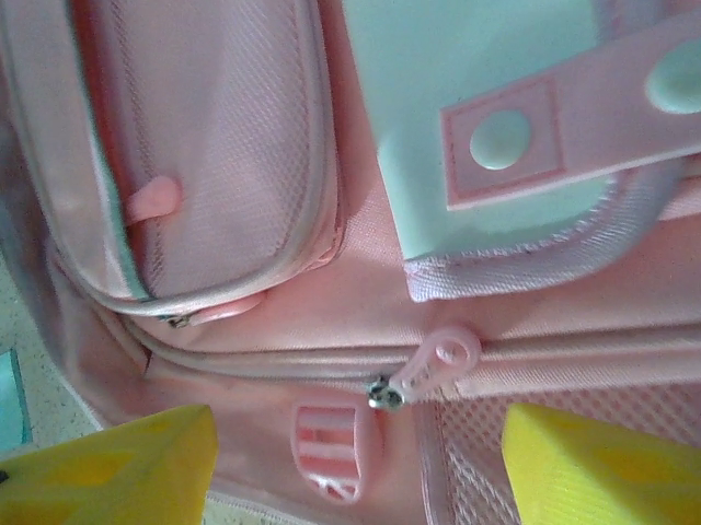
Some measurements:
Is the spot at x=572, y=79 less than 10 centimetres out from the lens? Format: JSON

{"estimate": true}

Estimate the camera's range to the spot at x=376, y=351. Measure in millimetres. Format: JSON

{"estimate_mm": 131}

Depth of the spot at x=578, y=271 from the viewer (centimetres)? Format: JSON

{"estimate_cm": 9}

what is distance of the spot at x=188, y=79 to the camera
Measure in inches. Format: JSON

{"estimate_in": 6}

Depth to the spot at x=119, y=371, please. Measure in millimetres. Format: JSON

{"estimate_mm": 192}

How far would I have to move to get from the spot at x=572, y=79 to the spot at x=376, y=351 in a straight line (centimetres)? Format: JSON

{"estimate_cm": 9}

